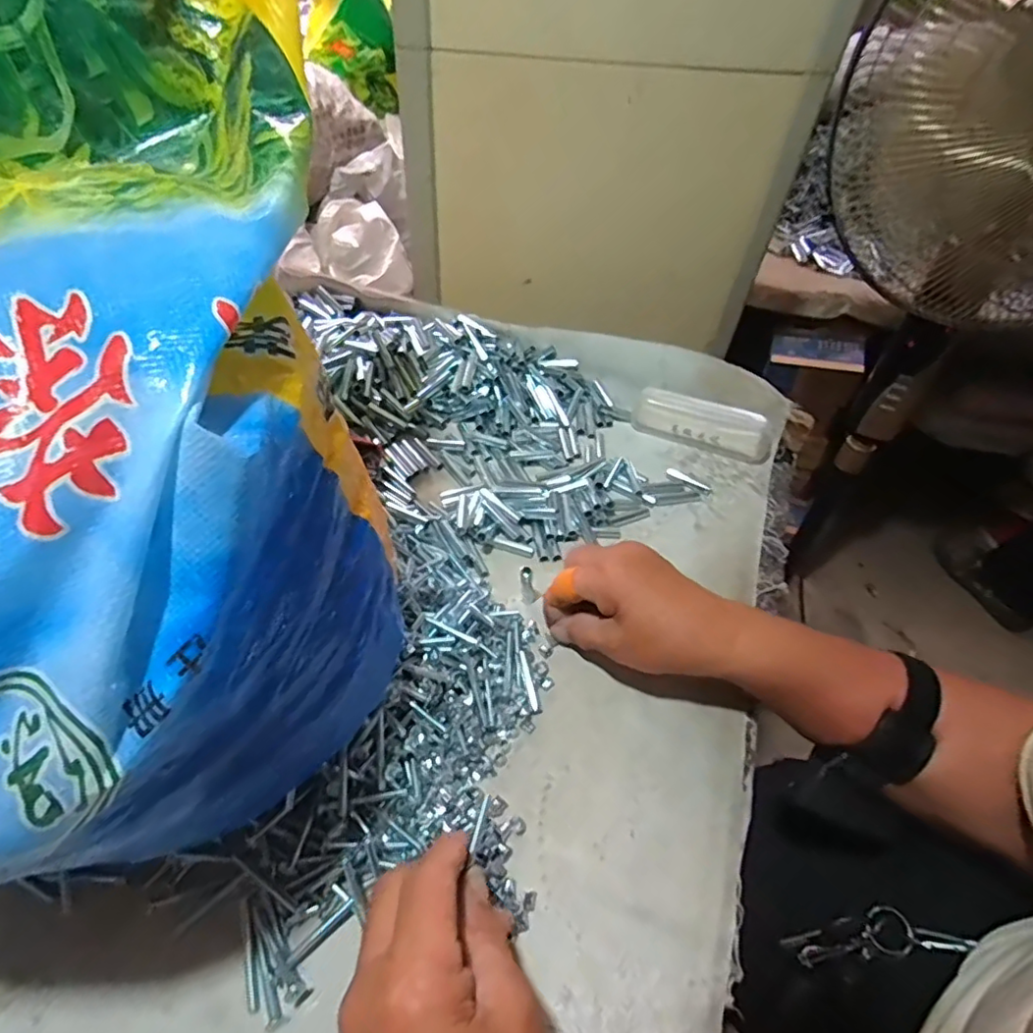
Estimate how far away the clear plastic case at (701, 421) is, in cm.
61.3
